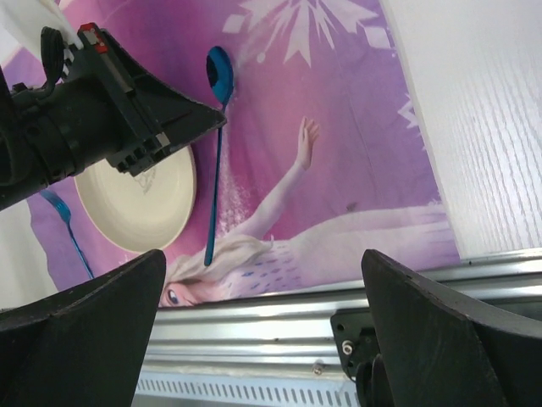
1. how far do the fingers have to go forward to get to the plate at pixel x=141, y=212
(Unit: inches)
7.3 inches
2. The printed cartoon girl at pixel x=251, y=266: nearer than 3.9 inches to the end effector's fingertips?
no
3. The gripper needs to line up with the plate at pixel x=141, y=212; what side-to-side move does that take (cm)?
left: 16.1 centimetres
